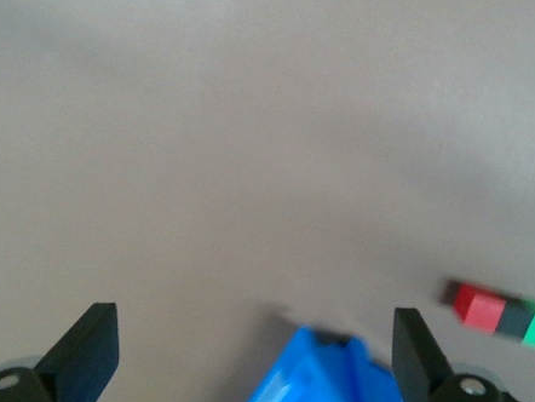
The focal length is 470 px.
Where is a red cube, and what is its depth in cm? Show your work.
Location: (479, 308)
Edges: (472, 327), (485, 288)
Size in pixels = sqrt((485 - 472)^2 + (327 - 288)^2) = 41 px
Actual size: about 4.3 cm
Depth = focal length * actual size / size in pixels = 470 * 4.3 / 41 = 49.3 cm
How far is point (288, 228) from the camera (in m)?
0.497
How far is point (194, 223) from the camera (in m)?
0.500
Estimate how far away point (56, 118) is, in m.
0.478
